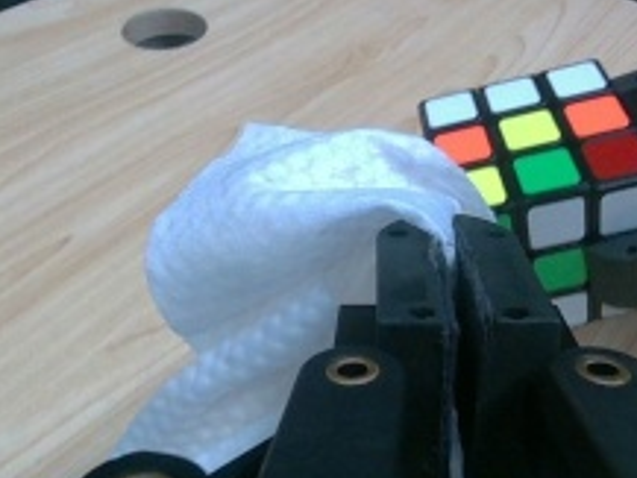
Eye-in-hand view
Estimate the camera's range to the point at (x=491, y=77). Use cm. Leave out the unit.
36.0
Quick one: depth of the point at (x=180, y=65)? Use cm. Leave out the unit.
36.4
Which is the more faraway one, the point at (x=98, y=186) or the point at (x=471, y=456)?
point at (x=98, y=186)
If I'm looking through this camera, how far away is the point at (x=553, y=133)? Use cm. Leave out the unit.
16.8
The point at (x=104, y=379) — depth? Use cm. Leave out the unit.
22.7
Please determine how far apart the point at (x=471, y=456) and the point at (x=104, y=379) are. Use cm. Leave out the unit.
17.6
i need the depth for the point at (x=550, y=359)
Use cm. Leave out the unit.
7.3
